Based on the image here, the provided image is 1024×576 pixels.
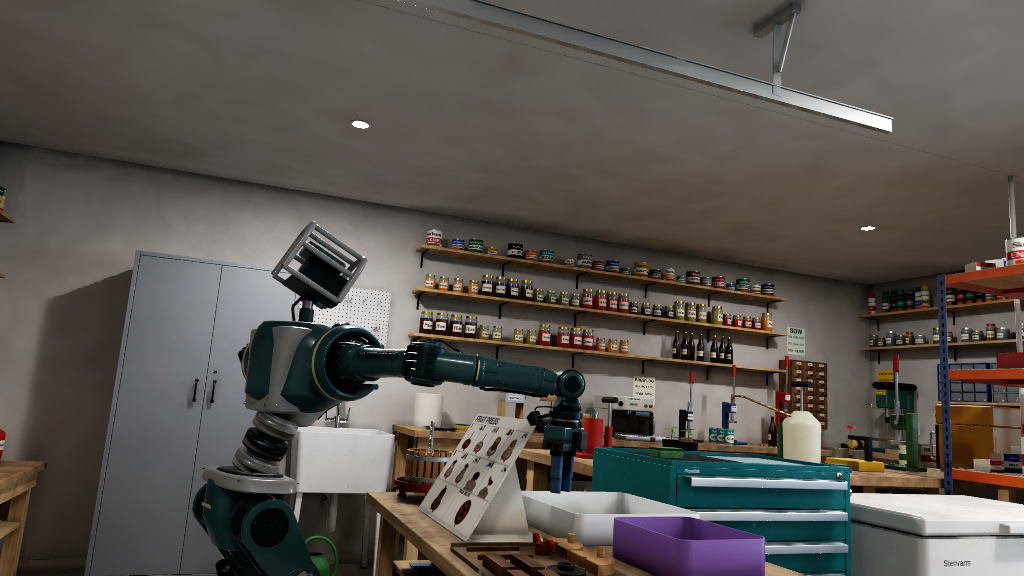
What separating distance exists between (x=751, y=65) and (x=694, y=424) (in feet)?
11.81

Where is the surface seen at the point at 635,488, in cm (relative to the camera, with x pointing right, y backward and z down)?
(37.9, -210.7, 61.5)

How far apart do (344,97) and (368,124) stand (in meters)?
0.30

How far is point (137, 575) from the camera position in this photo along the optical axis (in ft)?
11.96

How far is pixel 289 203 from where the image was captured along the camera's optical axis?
4617 millimetres

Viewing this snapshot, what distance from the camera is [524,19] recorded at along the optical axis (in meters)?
1.92

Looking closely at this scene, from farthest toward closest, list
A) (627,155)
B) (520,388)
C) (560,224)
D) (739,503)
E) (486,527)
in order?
(560,224)
(627,155)
(739,503)
(486,527)
(520,388)

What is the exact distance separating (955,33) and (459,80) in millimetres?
1806

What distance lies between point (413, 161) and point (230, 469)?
2567mm

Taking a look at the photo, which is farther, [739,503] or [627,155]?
[627,155]

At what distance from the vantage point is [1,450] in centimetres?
366.9

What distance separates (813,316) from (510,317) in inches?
115.48

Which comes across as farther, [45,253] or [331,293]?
[45,253]

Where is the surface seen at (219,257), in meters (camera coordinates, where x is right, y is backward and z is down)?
(-1.880, -4.413, -0.196)

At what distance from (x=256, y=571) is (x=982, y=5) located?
2.69m

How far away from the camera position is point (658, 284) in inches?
216.86

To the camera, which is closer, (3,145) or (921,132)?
(921,132)

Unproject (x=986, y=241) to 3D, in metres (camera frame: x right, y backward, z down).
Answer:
(3.293, -4.765, -0.323)

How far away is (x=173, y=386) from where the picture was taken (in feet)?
12.53

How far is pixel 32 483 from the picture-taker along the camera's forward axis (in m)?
3.72

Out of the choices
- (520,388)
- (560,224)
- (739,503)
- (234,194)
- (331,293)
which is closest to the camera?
(520,388)

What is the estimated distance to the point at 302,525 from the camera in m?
4.39

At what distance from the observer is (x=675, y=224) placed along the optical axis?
486.9 centimetres
